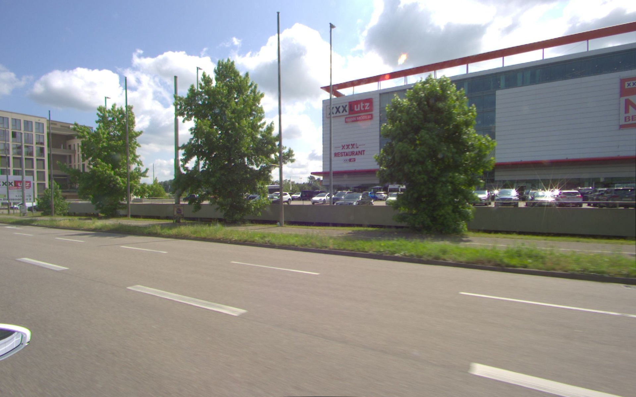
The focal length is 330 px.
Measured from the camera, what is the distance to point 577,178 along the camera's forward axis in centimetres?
5768

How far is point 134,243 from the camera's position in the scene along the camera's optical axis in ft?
42.3

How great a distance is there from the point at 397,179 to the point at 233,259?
8.80 m

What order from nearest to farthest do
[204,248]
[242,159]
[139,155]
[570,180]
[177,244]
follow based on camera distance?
[204,248] < [177,244] < [242,159] < [139,155] < [570,180]

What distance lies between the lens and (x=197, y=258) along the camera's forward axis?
9501mm

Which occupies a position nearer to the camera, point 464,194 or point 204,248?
point 204,248

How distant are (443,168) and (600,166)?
5998 cm

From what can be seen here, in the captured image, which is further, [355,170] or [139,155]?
[355,170]

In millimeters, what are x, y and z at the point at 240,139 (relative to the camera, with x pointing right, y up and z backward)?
(-4788, 3862, -20077)

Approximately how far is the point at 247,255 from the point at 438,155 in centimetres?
866

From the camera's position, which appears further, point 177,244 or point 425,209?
point 425,209

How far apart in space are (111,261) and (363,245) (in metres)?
7.19

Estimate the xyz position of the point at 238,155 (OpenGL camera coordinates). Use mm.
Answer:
(-5450, 3209, -22240)

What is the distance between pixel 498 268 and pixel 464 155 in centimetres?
653

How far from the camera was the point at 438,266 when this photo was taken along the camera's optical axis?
859 centimetres

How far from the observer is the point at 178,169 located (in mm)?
20425

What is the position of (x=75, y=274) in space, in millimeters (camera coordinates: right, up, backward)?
(-5459, -1499, -7293)

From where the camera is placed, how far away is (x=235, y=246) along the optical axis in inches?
471

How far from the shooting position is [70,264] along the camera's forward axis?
332 inches

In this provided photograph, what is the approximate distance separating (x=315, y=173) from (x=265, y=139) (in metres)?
57.9

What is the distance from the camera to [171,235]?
15218 mm

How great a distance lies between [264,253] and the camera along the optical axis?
1036cm

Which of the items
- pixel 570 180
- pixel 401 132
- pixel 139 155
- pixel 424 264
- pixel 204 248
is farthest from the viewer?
pixel 570 180
